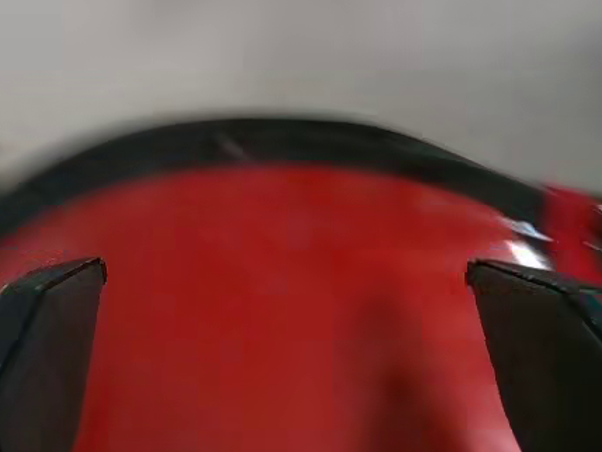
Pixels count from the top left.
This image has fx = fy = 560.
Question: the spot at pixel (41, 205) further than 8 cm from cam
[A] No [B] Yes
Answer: B

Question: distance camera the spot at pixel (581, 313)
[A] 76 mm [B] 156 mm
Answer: A

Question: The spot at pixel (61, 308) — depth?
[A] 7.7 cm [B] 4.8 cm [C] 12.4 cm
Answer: A

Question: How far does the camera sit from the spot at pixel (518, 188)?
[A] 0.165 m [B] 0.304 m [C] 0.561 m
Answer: A

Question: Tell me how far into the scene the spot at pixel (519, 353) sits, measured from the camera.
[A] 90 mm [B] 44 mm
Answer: A

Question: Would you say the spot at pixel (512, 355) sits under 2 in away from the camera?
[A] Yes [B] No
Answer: B

